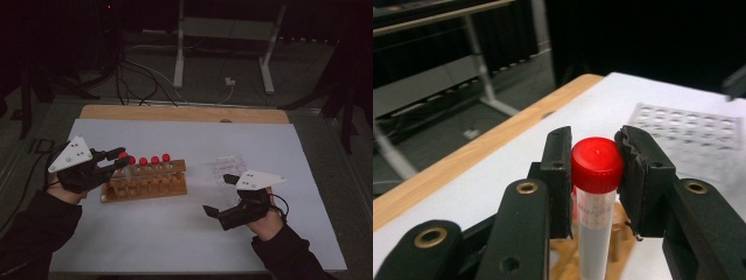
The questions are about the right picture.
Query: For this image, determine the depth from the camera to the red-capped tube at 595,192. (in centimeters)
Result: 8.7
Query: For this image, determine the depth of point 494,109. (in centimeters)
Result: 190.2
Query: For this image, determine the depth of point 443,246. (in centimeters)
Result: 5.4
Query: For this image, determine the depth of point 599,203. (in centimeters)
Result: 9.1
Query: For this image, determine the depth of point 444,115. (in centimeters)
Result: 192.4
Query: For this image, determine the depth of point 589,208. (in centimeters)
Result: 9.4
